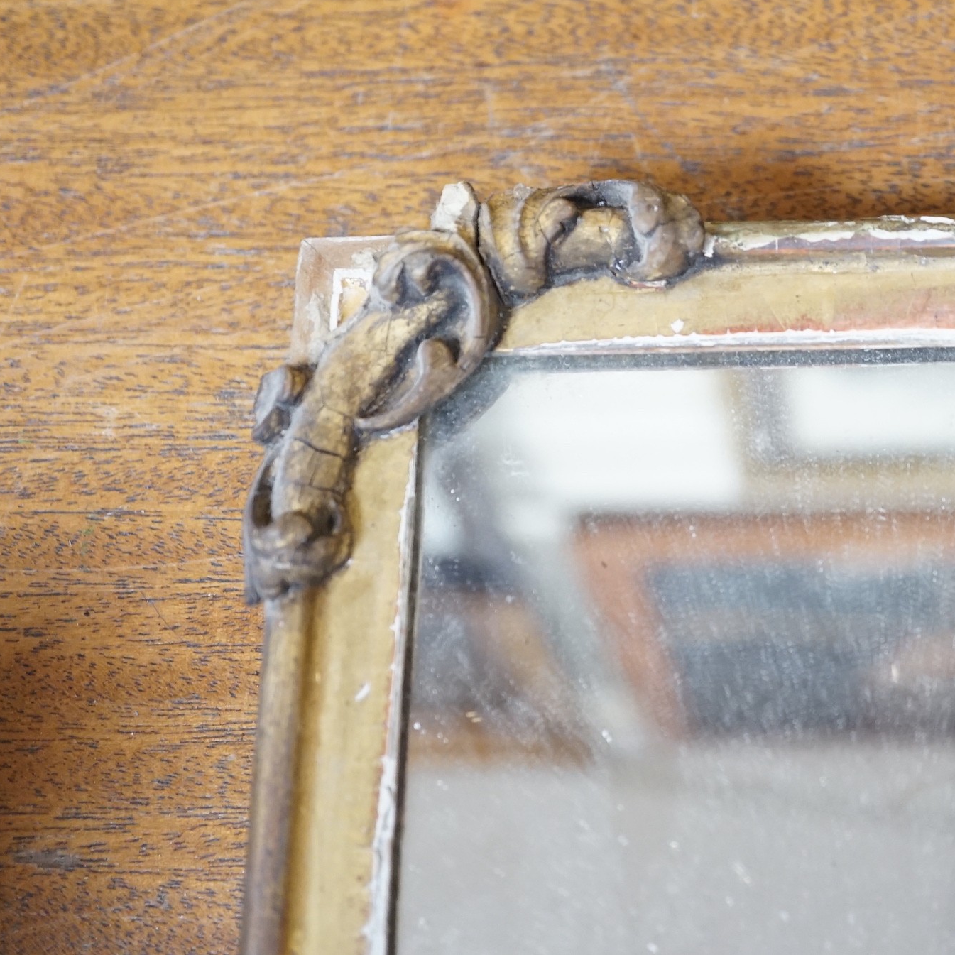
Camera-to-carved scroll ornament near (432,346) range? No need to be exact. Reply in plain English.
The camera's distance to the carved scroll ornament near (432,346) comes out to 11 in.
